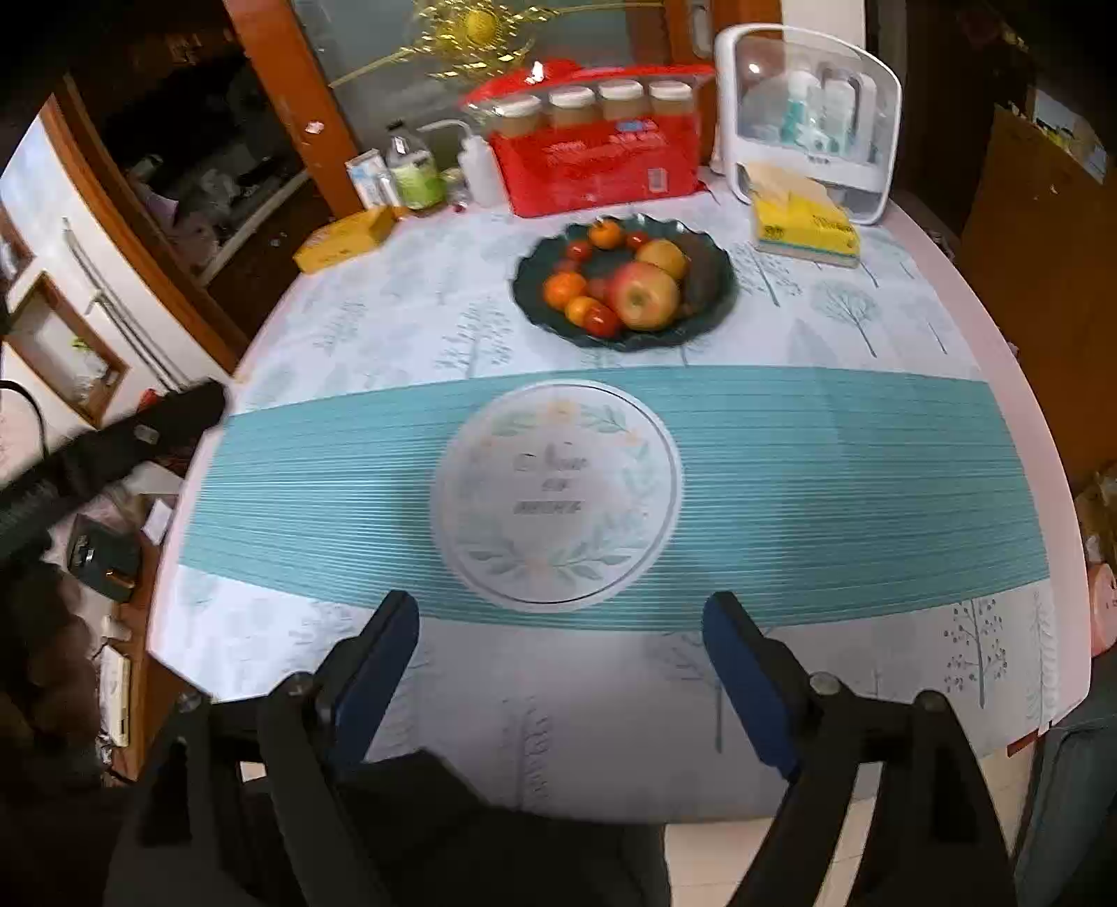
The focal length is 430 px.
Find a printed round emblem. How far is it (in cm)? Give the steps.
Location: (555, 492)
Edge pixels: (429, 495), (682, 495)
Size in the image = 682 - 429 = 253 px
Real size ≈ 20.9 cm
Depth = focal length * real size / size in the image = 430 * 20.9 / 253 = 35.5 cm
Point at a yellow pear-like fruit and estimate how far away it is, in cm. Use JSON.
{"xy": [662, 256], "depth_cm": 37.5}
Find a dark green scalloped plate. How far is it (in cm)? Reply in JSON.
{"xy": [727, 288], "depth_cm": 37.2}
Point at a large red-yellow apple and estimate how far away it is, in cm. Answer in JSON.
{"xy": [641, 296], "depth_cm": 35.2}
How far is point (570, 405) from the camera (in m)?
0.37
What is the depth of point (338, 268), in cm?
62.6
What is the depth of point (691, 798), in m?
0.21
